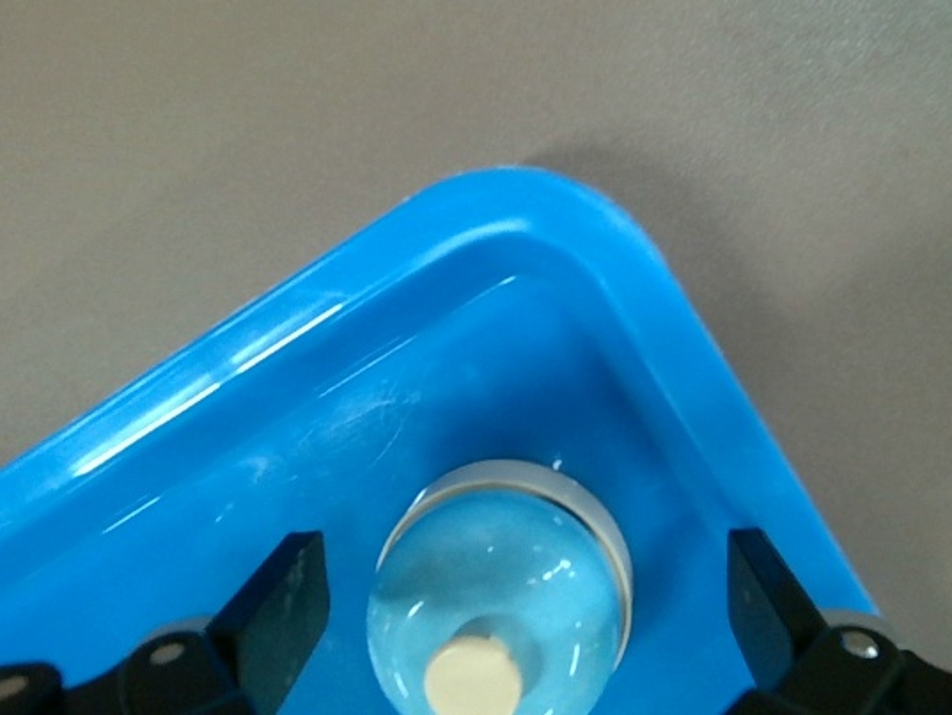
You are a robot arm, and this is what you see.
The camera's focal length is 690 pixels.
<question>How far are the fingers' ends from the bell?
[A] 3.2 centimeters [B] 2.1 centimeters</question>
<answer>[B] 2.1 centimeters</answer>
